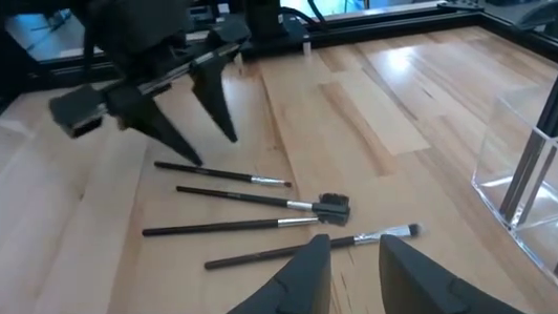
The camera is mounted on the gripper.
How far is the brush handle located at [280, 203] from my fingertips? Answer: About 6.7 in from the brush handle located at [280, 203].
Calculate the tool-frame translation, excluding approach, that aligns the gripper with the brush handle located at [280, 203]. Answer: The sideways and vertical offset from the gripper's axis to the brush handle located at [280, 203] is 1.8 in left and 1.9 in down.
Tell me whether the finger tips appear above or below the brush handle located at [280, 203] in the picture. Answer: The finger tips appear below the brush handle located at [280, 203] in the picture.
